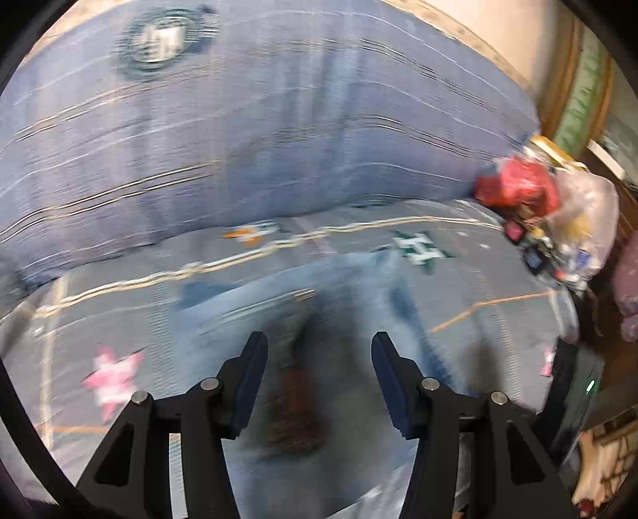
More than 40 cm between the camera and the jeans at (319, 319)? No
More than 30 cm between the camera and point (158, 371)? No
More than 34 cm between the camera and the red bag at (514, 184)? Yes
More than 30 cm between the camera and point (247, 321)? No
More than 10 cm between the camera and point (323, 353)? Yes
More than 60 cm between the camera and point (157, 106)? No
